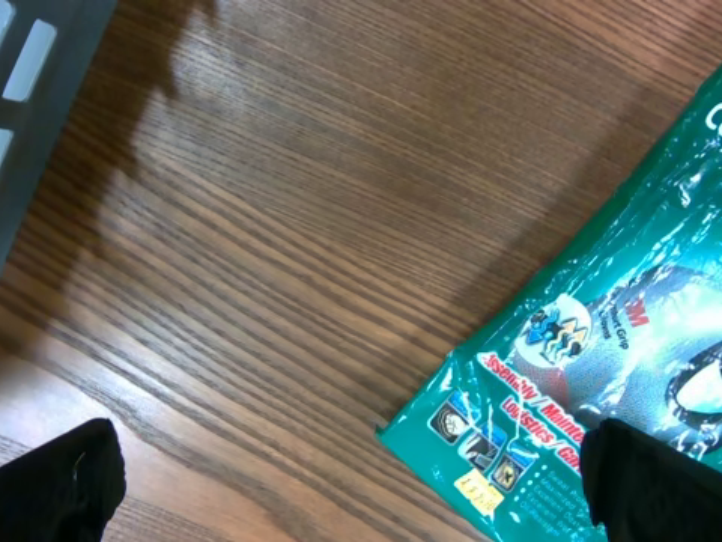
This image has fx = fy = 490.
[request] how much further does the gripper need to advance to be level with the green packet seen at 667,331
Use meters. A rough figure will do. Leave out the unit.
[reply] 0.10
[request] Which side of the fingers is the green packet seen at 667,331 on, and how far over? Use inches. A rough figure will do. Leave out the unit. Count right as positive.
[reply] +5
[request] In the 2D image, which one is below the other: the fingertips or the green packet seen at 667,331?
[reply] the fingertips
